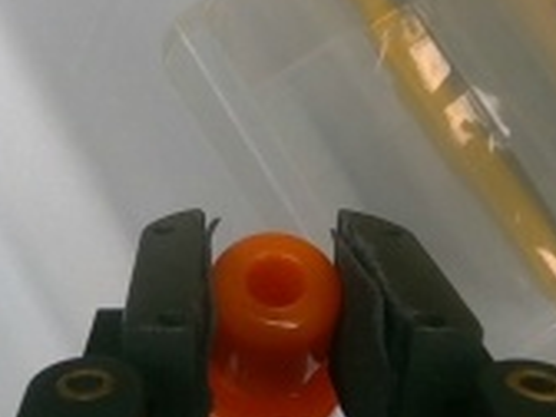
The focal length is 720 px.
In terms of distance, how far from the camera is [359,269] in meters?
0.095

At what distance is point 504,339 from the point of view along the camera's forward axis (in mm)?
340

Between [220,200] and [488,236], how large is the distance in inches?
4.99

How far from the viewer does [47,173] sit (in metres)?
0.341

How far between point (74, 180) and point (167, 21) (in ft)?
0.299

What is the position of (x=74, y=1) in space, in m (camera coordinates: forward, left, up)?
(0.355, 0.101, 0.102)

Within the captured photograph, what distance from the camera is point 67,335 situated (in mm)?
330

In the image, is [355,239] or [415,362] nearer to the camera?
[415,362]

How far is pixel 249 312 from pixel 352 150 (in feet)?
0.857

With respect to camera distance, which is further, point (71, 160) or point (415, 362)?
point (71, 160)

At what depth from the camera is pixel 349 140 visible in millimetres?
351

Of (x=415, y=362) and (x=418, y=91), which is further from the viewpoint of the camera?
(x=418, y=91)

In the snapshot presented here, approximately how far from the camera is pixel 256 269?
10.0 cm

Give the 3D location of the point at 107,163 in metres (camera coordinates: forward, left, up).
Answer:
(0.343, 0.082, 0.021)

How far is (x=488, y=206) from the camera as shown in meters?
0.317

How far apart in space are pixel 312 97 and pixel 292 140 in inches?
0.91

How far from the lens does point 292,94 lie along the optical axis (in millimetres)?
353

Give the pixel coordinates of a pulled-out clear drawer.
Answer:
(508,170)
